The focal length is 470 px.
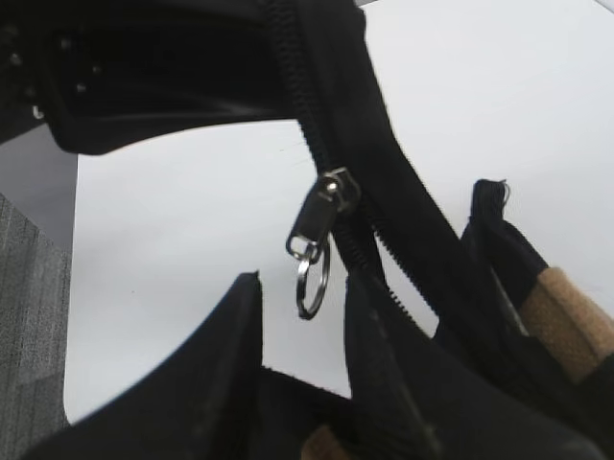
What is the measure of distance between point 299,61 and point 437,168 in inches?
12.17

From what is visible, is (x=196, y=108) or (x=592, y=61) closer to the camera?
(x=196, y=108)

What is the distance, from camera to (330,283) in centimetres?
35.1

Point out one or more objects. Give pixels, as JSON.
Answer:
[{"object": "zipper", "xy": [321, 205]}]

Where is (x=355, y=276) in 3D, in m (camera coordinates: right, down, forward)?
(0.011, 0.016, 0.114)

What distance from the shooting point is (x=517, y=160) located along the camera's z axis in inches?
14.89

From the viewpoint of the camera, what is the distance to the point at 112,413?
0.211 feet

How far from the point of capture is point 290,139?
17.98 inches

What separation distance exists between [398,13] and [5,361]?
137.3cm

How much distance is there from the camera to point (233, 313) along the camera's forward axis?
9.5 cm

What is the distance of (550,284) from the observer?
0.13m

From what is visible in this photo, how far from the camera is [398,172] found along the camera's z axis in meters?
0.11

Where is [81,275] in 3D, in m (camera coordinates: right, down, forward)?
(-0.199, 0.055, 0.414)

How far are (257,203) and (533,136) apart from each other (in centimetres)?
23.8

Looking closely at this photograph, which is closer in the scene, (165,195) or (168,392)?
(168,392)

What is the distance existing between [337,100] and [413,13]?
48.2cm

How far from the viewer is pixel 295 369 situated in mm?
317

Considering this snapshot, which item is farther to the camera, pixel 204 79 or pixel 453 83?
pixel 453 83
